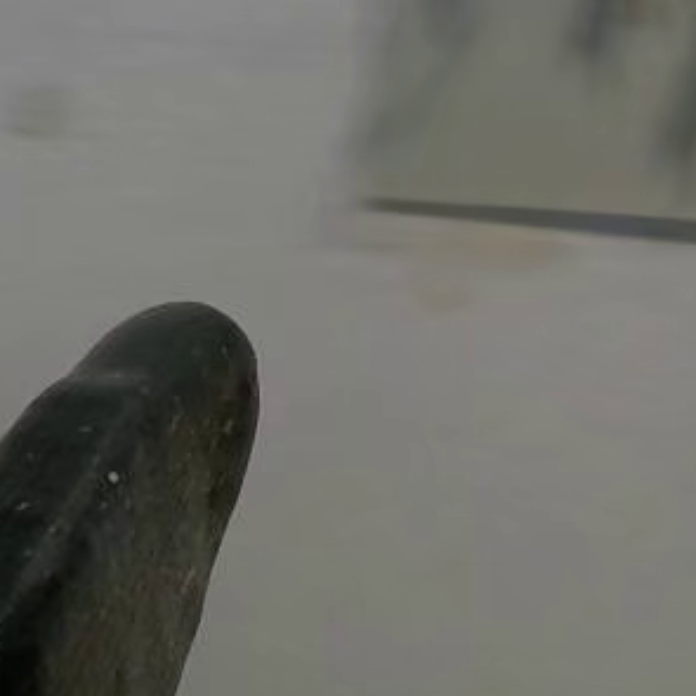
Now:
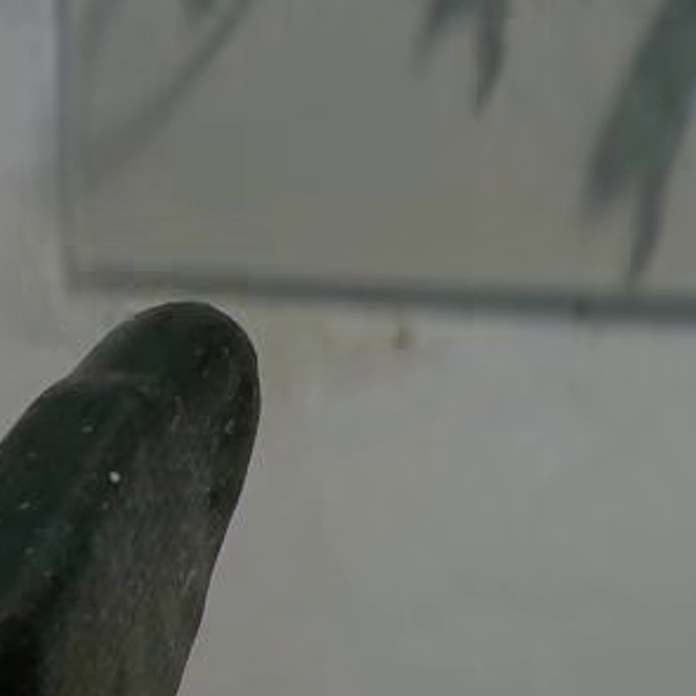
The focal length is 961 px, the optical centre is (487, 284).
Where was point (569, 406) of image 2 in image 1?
[644, 297]
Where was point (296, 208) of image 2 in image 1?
[484, 163]
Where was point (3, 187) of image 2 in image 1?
[322, 149]
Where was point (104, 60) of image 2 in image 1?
[385, 76]
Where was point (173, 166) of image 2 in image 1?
[417, 137]
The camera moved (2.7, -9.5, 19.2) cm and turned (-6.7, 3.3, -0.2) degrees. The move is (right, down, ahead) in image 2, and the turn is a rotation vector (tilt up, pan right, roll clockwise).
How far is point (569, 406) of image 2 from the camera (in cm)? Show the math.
Match in image 1: (644, 297)
Lens distortion: small
Corrected for the turn = (644, 297) rotated by (6.7, -3.3, 0.2) degrees = (588, 185)
Disparity in y = 185 - 406 = -221 px
Pixels from centre = 185 - 284 = -99 px
Depth = (focal length * move down - pixels from centre * move ahead) / disparity = (961 * (-9.5) - (-99) * 19.2) / (-221) = (-9129.5 - (-1900.8)) / (-221) = -7228.7 / (-221) = 32.7 cm
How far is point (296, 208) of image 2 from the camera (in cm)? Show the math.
Match in image 1: (484, 163)
Lens distortion: small
Corrected for the turn = (484, 163) rotated by (6.7, -3.3, 0.2) degrees = (428, 46)
Disparity in y = 46 - 208 = -162 px
Pixels from centre = 46 - 284 = -238 px
Depth = (focal length * move down - pixels from centre * move ahead) / disparity = (961 * (-9.5) - (-238) * 19.2) / (-162) = (-9129.5 - (-4569.6)) / (-162) = -4559.9 / (-162) = 28.1 cm
